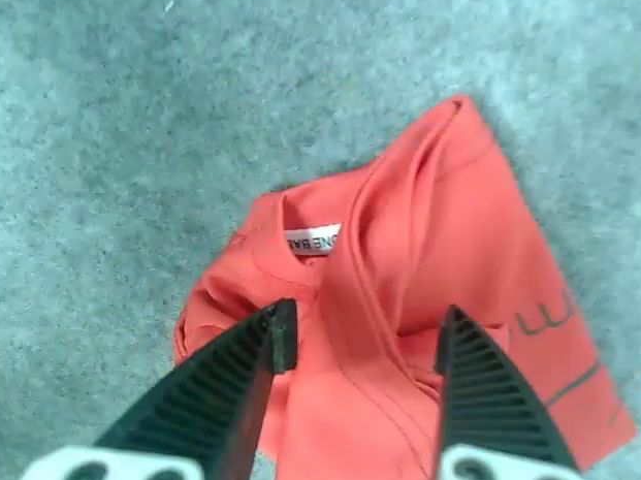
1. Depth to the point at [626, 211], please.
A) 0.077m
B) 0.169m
B) 0.169m
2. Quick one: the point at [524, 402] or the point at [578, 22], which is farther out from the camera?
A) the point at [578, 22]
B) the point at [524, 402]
A) the point at [578, 22]
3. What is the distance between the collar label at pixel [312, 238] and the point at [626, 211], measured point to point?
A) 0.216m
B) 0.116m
B) 0.116m
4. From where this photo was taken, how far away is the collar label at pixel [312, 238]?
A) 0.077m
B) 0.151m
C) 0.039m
B) 0.151m
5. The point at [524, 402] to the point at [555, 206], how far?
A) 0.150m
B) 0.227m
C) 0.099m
C) 0.099m
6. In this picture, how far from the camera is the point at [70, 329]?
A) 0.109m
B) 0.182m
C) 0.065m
B) 0.182m
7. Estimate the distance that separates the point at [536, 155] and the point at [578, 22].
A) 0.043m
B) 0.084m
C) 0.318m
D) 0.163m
A) 0.043m
